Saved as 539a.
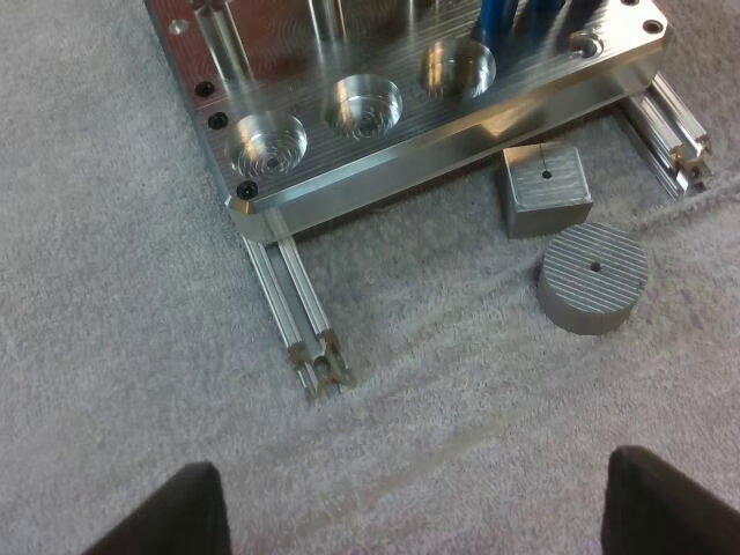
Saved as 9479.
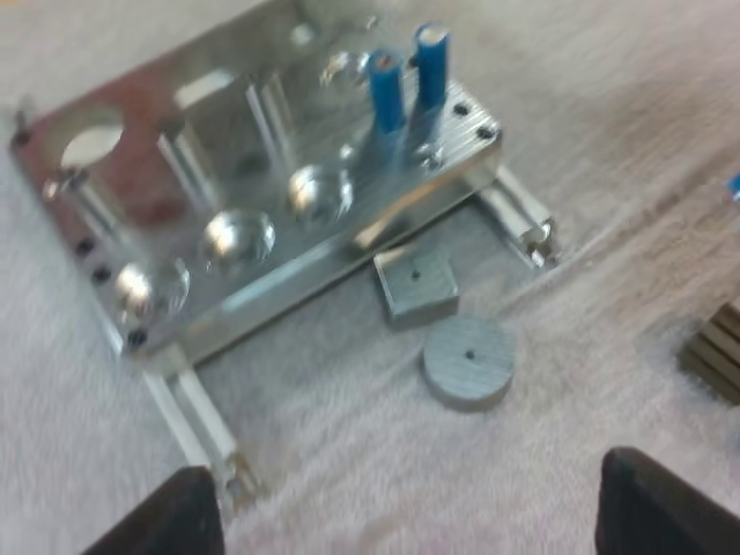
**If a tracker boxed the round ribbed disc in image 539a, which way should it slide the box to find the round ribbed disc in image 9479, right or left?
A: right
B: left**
B

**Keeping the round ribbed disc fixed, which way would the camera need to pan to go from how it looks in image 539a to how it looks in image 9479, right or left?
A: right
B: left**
A

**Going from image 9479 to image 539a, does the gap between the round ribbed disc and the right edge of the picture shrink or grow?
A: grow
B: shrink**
B

